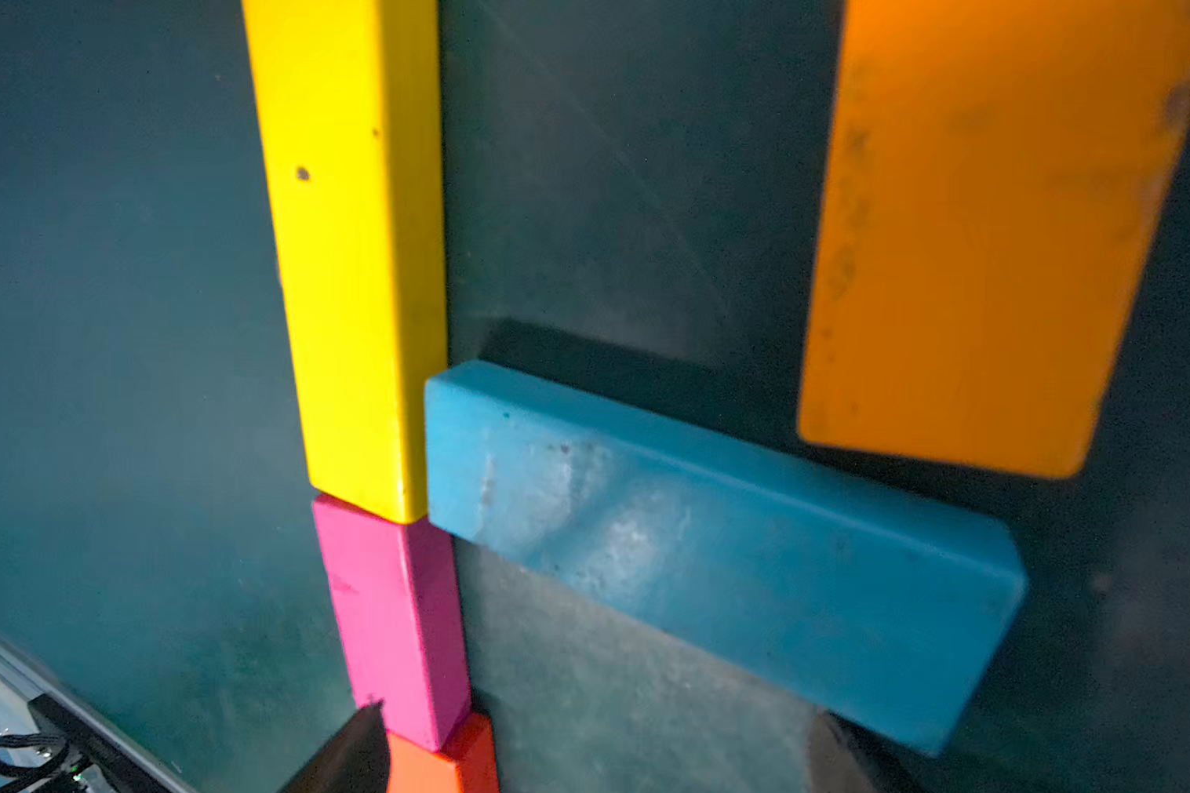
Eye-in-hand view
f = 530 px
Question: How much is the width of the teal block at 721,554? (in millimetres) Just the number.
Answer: 38

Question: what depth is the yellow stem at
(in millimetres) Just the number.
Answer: 93

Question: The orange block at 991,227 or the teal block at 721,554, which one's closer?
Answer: orange block

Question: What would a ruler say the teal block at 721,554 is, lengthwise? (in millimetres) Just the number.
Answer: 90

